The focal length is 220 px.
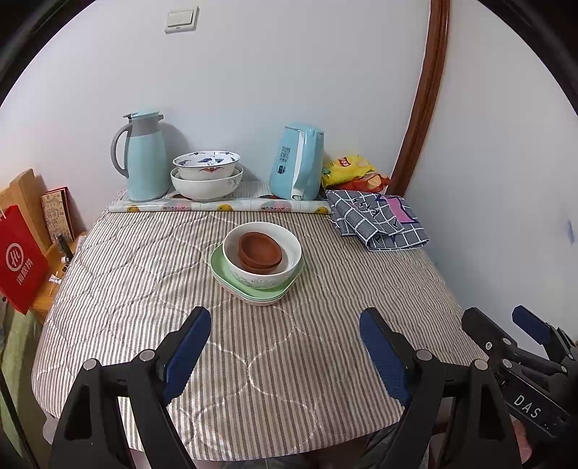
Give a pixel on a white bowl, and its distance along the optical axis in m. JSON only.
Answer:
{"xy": [267, 277], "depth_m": 0.310}

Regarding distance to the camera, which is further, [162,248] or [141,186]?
[141,186]

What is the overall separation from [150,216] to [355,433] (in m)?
0.605

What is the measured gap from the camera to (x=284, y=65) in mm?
466

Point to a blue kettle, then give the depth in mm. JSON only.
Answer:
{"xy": [297, 162], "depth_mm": 521}

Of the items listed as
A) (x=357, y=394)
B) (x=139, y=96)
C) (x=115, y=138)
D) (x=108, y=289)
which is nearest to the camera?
(x=357, y=394)

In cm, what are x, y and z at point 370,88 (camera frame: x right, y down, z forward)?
(27.5, -52.5, 53.9)

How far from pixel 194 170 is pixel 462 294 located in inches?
32.18

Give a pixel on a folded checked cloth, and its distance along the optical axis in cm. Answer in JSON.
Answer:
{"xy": [379, 220], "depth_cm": 54.7}

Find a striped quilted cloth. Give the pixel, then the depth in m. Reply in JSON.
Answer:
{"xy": [144, 288], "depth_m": 0.329}

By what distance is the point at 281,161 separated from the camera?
0.545 m

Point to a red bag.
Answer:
(18, 260)

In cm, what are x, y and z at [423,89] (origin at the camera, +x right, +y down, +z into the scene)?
(48.6, -56.7, 50.9)

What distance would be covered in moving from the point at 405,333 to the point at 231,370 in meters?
0.300

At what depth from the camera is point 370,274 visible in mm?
441

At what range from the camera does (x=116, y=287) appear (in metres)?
0.312

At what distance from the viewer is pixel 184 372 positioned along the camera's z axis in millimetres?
77

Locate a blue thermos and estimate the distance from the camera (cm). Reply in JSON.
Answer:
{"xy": [143, 158], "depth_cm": 43.9}

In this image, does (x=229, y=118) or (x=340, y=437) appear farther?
(x=229, y=118)

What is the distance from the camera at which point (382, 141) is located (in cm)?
67.7

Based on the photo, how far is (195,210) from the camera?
503mm

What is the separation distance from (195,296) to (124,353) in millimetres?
156

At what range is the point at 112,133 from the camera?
0.462 m
